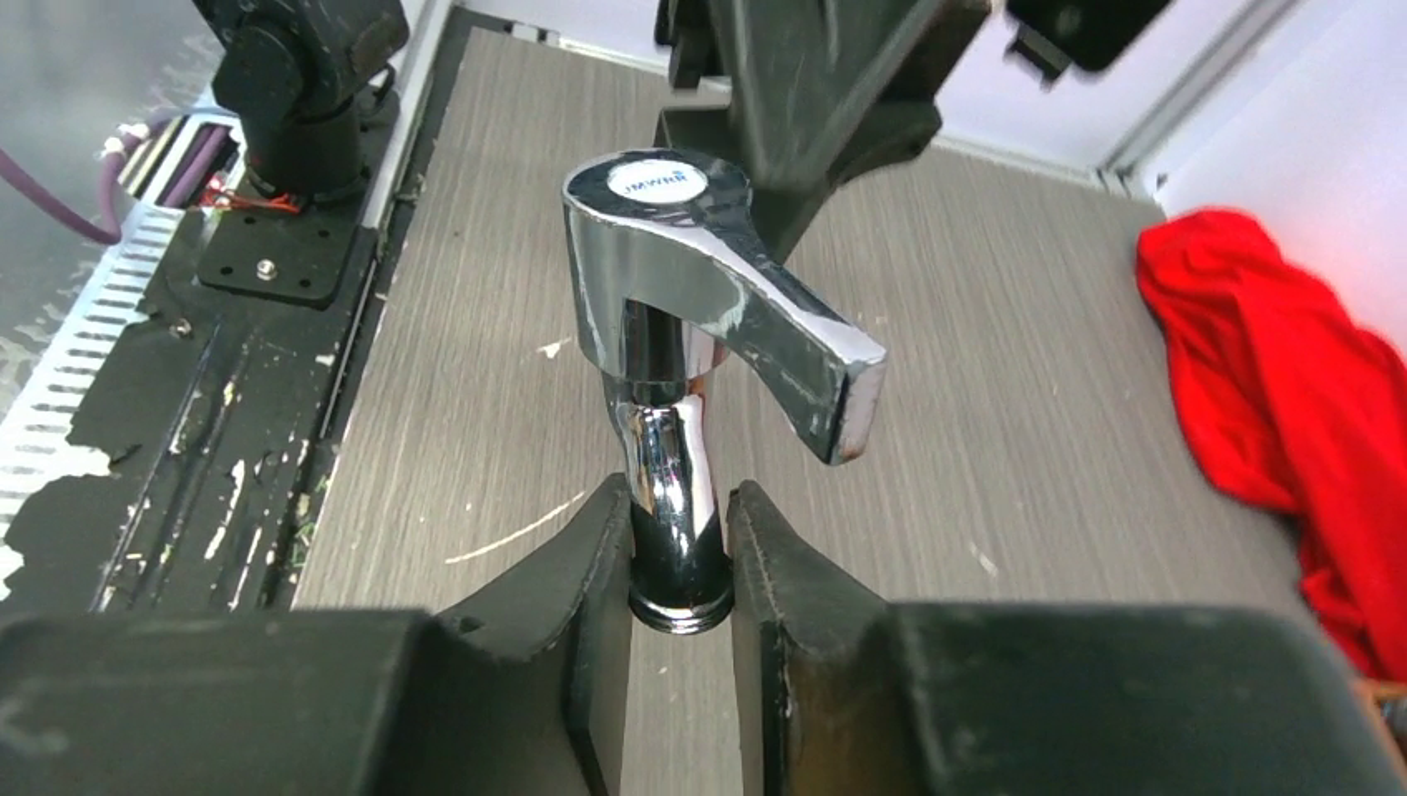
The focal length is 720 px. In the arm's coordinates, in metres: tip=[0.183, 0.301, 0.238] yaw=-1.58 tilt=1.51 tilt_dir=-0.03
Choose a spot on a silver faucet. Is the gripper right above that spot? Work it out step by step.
Silver faucet: pixel (686, 297)
Spot straight below the gripper: (539, 728)
Offset right in the picture: about -0.017 m (as if seen from straight overhead; perspective puts the point's pixel right of the landing spot)
Offset up in the picture: about -0.003 m
Picture right, in the arm's axes = (cos(yaw), sin(yaw)) = (cos(-1.58), sin(-1.58)) = (-0.009, -1.000)
Picture up, in the arm's axes = (-sin(yaw), cos(yaw)) = (1.000, -0.009)
Move = offset right * picture right + offset up * picture up = -0.017 * (-0.009, -1.000) + (-0.003) * (1.000, -0.009) = (-0.003, 0.017) m
New position = tip + move = (0.183, 0.301) + (-0.003, 0.017) = (0.180, 0.318) m
Length of the move = sqrt((-0.003)^2 + 0.017^2) = 0.017 m
Lined up (within 0.02 m)? 0.017 < 0.02, so yes
